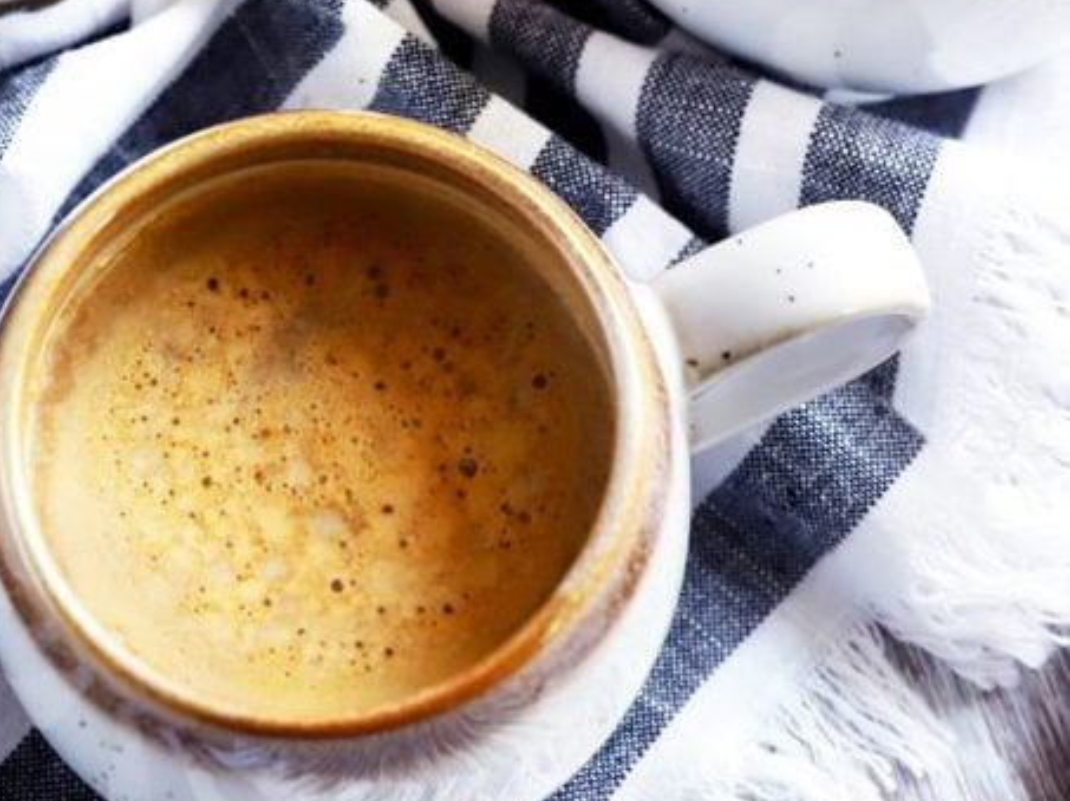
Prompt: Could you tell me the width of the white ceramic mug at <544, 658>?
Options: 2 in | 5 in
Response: 5 in

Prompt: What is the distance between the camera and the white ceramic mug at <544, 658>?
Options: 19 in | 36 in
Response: 19 in

